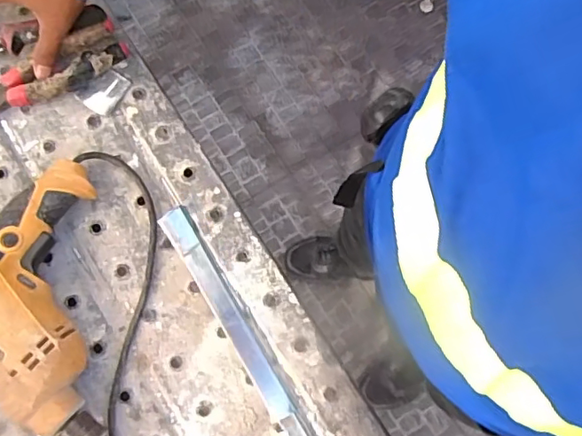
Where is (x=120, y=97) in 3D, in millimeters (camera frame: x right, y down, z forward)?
(-174, -123, 557)

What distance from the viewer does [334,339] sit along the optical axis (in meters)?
1.366

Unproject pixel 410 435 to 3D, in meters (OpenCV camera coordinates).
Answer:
(0.283, 0.519, 1.326)

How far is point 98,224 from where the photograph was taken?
20.68 inches

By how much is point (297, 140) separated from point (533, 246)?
1.261 metres

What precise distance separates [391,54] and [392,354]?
82.0cm

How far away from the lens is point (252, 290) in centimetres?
51.8

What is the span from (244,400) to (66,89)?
1.157ft

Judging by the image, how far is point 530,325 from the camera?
26.5 centimetres

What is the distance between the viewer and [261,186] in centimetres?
147.3

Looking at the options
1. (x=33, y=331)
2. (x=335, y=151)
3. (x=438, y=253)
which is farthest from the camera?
(x=335, y=151)

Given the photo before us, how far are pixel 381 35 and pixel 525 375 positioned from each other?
4.657ft

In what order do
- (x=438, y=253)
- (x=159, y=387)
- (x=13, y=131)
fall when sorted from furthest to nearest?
(x=13, y=131) > (x=159, y=387) > (x=438, y=253)

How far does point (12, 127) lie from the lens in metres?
0.546

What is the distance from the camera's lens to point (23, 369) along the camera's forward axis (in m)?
0.431

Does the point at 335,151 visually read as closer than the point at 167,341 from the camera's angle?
No

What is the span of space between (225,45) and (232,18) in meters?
0.085

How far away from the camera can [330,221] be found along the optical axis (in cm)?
148.8

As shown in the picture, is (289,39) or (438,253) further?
(289,39)

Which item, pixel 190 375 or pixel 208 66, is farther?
pixel 208 66

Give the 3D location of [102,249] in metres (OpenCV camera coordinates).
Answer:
(-0.180, 0.030, 0.521)

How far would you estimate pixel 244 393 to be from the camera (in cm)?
49.7

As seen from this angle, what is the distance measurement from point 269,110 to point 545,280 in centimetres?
130.3
